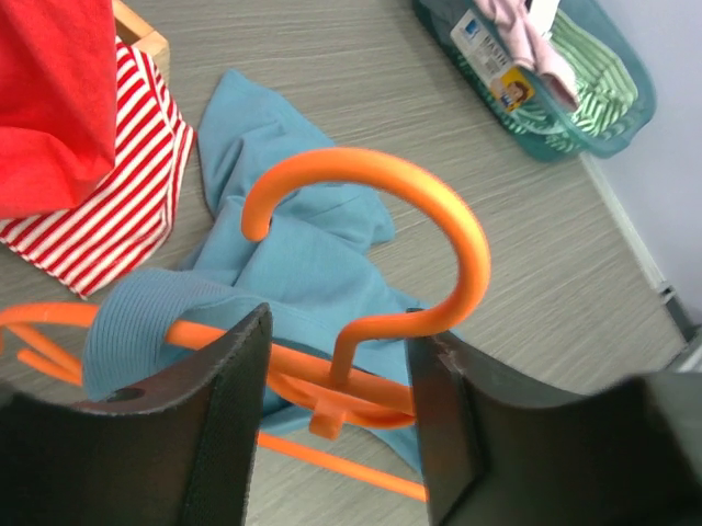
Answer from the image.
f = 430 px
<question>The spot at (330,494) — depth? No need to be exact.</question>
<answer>332 millimeters</answer>
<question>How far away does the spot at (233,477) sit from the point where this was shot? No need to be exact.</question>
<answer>98 millimeters</answer>
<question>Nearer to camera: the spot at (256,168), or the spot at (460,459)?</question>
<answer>The spot at (460,459)</answer>
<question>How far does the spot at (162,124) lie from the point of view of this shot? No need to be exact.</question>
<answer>309 millimeters</answer>
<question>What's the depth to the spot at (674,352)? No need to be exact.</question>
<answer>559 millimeters</answer>
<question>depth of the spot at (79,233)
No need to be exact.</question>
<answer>298 millimeters</answer>
